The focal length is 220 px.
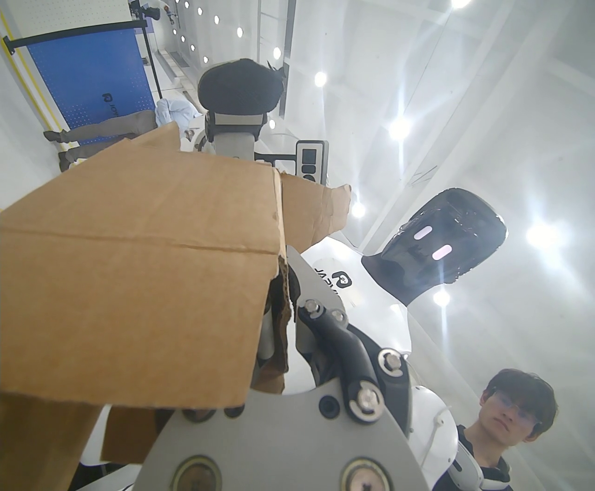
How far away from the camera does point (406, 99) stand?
3589 millimetres

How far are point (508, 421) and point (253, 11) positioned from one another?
6805 millimetres

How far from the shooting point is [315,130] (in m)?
4.902

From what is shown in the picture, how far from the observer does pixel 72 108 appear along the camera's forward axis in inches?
80.18

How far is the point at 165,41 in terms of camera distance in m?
5.181

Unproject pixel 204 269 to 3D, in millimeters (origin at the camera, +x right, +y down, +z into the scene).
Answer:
(-26, 7, 72)

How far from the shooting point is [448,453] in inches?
11.79

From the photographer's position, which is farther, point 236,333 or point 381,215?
point 381,215

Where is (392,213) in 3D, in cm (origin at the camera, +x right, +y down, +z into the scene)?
(211.5, -70.5, 432.1)

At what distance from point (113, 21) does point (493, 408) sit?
135.33 inches

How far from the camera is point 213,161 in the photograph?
12.4 centimetres

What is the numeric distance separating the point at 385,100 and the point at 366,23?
49.55 inches

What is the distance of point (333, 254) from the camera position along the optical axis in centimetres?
41.4

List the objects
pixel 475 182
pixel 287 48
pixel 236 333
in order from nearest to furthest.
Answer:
1. pixel 236 333
2. pixel 475 182
3. pixel 287 48

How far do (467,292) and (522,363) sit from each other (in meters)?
1.125

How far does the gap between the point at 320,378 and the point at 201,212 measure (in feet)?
0.254

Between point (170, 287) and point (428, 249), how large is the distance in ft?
1.571

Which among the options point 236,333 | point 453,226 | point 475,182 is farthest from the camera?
point 475,182

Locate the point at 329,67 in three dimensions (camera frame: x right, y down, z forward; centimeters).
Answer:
(86.6, -352.6, 415.8)

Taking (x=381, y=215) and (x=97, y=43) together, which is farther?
(x=381, y=215)

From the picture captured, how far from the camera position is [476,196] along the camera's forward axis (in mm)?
395

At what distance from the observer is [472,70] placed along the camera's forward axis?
9.532ft

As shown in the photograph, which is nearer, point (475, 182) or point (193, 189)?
point (193, 189)
